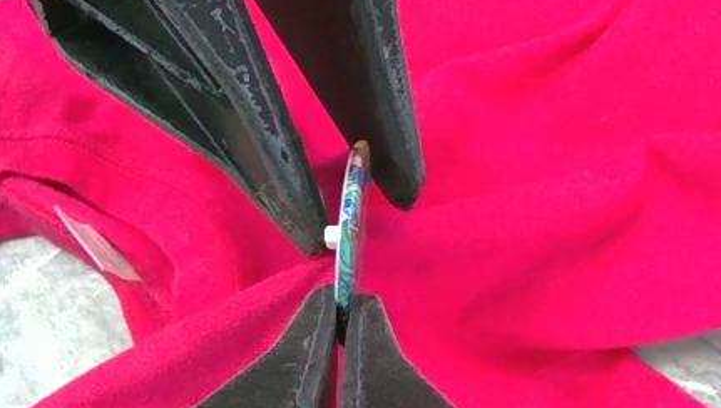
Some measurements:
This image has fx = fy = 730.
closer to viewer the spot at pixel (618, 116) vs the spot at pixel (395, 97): The spot at pixel (395, 97).
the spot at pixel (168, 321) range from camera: 0.243 meters.
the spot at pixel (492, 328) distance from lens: 0.232 meters.
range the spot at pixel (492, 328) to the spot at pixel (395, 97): 0.108 meters.
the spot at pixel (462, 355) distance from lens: 0.234 meters.
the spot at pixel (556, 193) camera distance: 0.230 meters.
